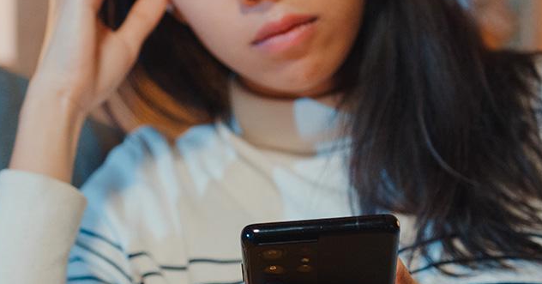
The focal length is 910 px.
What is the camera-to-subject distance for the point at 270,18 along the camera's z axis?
92 centimetres

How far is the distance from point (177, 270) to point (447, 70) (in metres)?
0.36

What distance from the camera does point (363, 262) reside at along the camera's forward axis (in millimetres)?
534

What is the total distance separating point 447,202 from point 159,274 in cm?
30

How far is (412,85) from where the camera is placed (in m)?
1.00

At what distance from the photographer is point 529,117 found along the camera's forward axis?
0.96 meters

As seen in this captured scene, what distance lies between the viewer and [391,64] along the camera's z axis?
3.30 feet

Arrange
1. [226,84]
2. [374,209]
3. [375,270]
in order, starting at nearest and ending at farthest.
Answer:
[375,270] < [374,209] < [226,84]

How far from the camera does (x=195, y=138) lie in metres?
1.06

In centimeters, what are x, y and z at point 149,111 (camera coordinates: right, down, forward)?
(-15, -4, 113)

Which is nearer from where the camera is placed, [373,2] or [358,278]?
[358,278]

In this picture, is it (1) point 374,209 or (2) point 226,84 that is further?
(2) point 226,84

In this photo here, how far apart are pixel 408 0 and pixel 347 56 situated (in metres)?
0.09

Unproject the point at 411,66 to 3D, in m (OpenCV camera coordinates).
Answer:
(0.15, -0.08, 1.01)

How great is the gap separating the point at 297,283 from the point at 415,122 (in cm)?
46

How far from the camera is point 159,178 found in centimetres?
100

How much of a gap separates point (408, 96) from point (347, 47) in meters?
0.08

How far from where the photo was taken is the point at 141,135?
3.48ft

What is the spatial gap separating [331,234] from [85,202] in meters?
0.44

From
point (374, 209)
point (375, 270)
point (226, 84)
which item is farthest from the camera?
point (226, 84)

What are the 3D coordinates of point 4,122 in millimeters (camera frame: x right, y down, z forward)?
(-306, -23, 1028)

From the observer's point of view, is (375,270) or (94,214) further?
(94,214)

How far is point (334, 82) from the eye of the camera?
1042 millimetres
